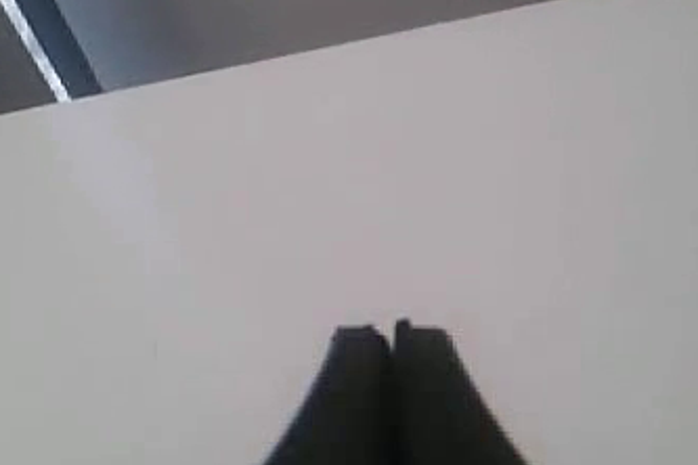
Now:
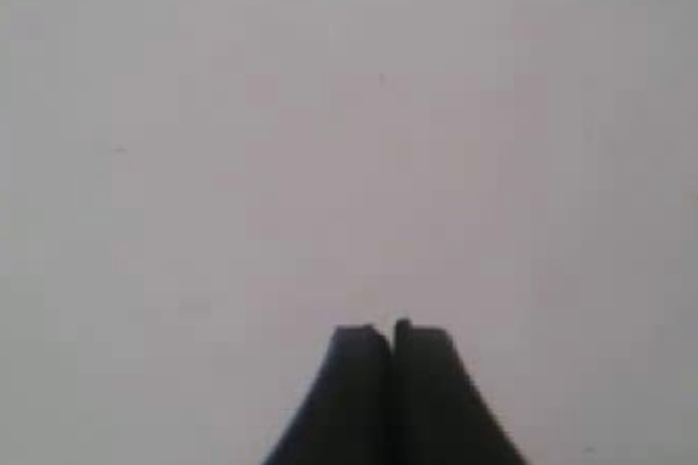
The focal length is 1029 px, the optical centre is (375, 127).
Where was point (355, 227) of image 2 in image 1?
out of view
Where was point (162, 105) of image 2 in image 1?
out of view
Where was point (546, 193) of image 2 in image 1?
out of view
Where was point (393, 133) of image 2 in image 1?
out of view
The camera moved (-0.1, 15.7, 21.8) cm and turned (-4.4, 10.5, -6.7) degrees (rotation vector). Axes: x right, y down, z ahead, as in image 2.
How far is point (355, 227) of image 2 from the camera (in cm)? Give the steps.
In image 1: out of view, so can't triangulate
Estimated depth ≈ 28.4 cm
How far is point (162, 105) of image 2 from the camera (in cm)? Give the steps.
In image 1: out of view, so can't triangulate
Estimated depth ≈ 32.5 cm
